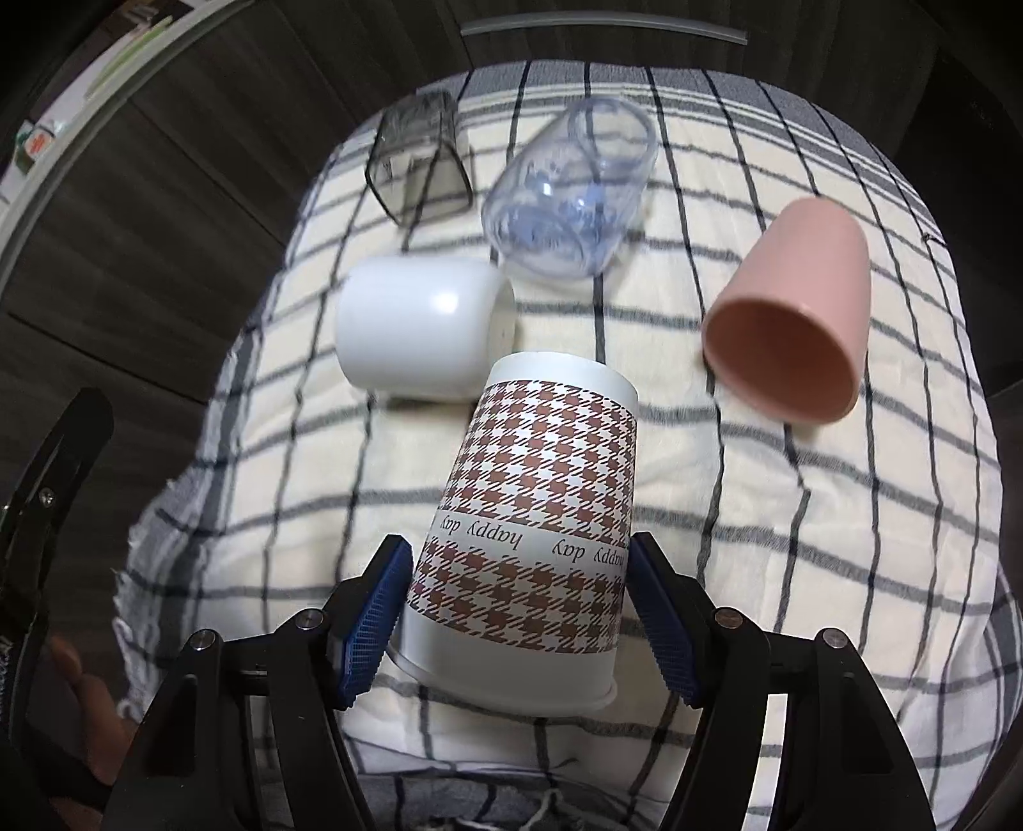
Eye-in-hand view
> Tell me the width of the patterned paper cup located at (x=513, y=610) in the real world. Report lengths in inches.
2.0 inches.
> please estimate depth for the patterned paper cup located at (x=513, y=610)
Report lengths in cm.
8.1 centimetres.
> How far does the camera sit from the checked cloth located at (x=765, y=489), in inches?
6.2 inches.
